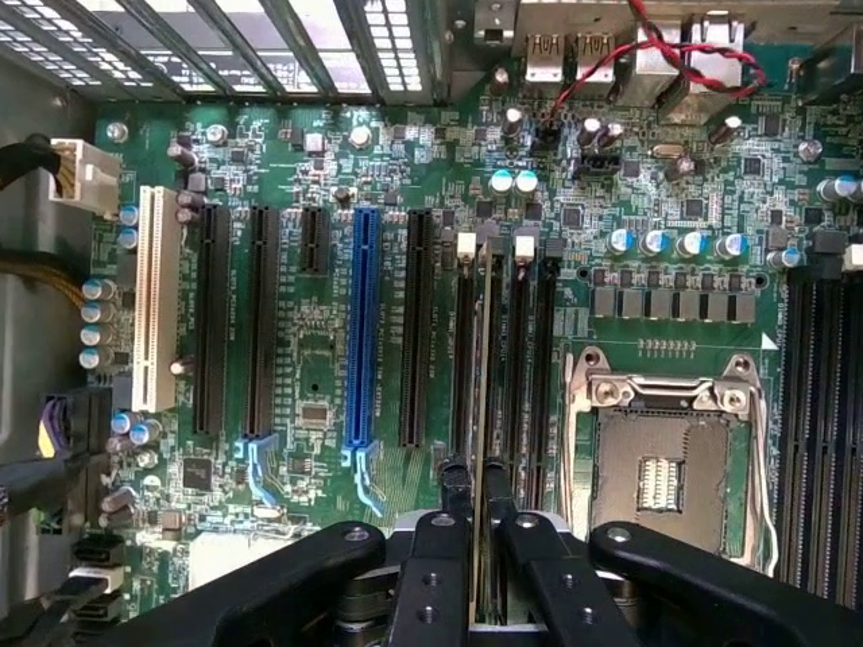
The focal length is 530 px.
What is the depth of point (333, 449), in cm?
21.0
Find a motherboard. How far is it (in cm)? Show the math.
Location: (372, 293)
Edges: (82, 354), (788, 308)
Size in the image = √((788 − 82)² + (354 − 308)²) = 707 px
True size ≈ 27.3 cm
Distance from the camera = focal length × true size / size in the image = 530 × 27.3 / 707 = 20.5 cm
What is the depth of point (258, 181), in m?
0.211
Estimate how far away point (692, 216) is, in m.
0.200
